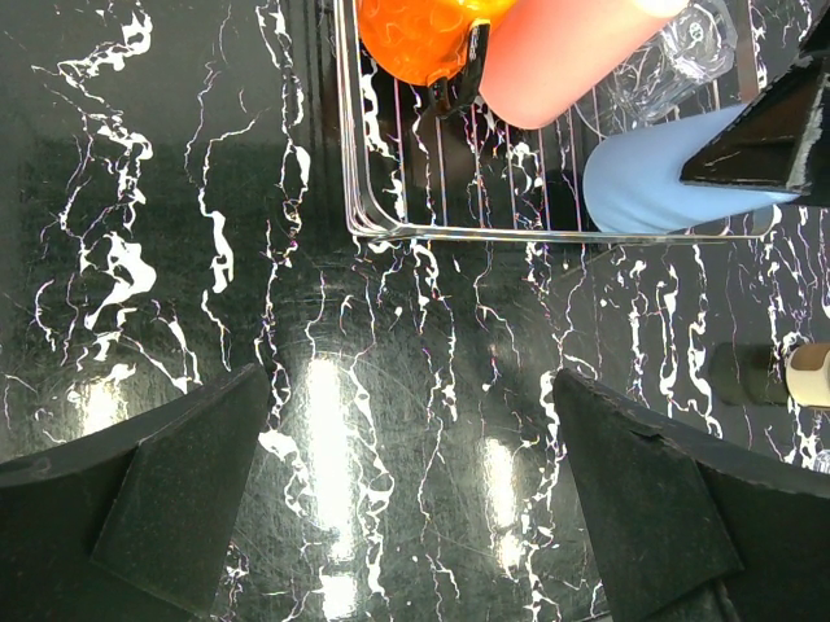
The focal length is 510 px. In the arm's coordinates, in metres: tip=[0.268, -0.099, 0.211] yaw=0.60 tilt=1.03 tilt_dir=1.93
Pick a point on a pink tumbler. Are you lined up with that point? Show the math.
Pink tumbler: at (554, 48)
Going straight down, the gripper lands at: (297, 377)
Error right in the picture ~ 0.130 m
Error up in the picture ~ 0.203 m
Picture right, in the arm's axes = (cos(yaw), sin(yaw)) = (cos(0.60), sin(0.60)) = (0.825, 0.565)
Picture up, in the arm's axes = (-sin(yaw), cos(yaw)) = (-0.565, 0.825)
Move = error right * picture right + error up * picture up = 0.130 * (0.825, 0.565) + 0.203 * (-0.565, 0.825) = (-0.007, 0.241) m
Goal = tip + move = (0.268, -0.099) + (-0.007, 0.241) = (0.261, 0.142) m
Distance to move = sqrt((-0.007)**2 + 0.241**2) = 0.241 m
Lined up (within 0.02 m)? 0.241 >= 0.02, so no
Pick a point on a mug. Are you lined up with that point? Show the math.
Mug: at (428, 42)
Going straight down, the gripper lands at: (297, 377)
Error right in the picture ~ 0.058 m
Error up in the picture ~ 0.206 m
Picture right, in the arm's axes = (cos(yaw), sin(yaw)) = (cos(0.60), sin(0.60)) = (0.825, 0.565)
Picture up, in the arm's axes = (-sin(yaw), cos(yaw)) = (-0.565, 0.825)
Move = error right * picture right + error up * picture up = 0.058 * (0.825, 0.565) + 0.206 * (-0.565, 0.825) = (-0.069, 0.203) m
Goal = tip + move = (0.268, -0.099) + (-0.069, 0.203) = (0.199, 0.104) m
Distance to move = sqrt((-0.069)**2 + 0.203**2) = 0.214 m
Lined up (within 0.02 m)? 0.214 >= 0.02, so no
